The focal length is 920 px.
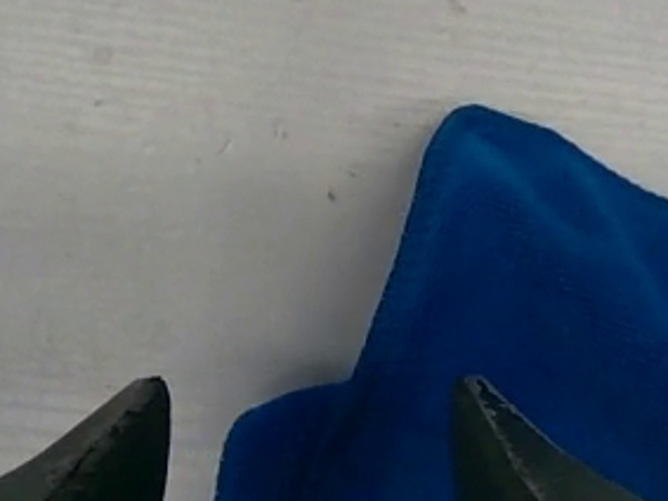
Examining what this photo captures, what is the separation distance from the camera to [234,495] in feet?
0.65

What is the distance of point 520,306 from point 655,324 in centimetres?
2.9

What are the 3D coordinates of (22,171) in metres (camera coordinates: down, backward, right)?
(-0.017, -0.203, -0.068)

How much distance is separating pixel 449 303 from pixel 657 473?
0.06 meters

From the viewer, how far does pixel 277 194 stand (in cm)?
20.2

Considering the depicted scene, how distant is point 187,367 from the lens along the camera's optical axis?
205 mm

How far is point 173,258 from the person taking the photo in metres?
0.20

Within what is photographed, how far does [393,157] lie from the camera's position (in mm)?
201

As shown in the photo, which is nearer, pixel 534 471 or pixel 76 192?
pixel 534 471

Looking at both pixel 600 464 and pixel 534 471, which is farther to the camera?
pixel 600 464

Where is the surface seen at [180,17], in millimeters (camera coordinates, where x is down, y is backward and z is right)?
(-50, -200, -33)

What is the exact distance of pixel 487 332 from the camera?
195 millimetres

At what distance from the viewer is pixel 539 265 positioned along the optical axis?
19.2cm

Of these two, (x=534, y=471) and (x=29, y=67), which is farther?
(x=29, y=67)

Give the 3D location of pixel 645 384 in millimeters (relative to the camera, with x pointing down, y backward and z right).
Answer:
(28, -193, 66)

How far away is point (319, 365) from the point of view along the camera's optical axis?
205 millimetres

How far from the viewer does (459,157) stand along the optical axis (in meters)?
0.19

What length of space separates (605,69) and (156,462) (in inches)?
5.00

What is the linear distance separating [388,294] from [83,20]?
8.8 centimetres

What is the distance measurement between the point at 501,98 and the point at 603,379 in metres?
0.06

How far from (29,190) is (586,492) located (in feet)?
0.48
